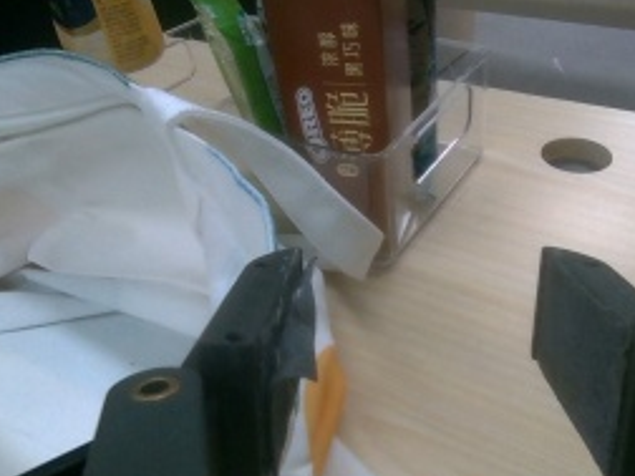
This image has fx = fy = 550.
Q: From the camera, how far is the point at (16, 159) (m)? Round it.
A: 0.31
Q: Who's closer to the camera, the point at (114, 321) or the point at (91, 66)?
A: point at (91, 66)
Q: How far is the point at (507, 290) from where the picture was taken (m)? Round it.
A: 0.29
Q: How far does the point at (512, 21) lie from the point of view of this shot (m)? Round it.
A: 2.30
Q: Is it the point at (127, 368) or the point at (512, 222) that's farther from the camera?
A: point at (512, 222)
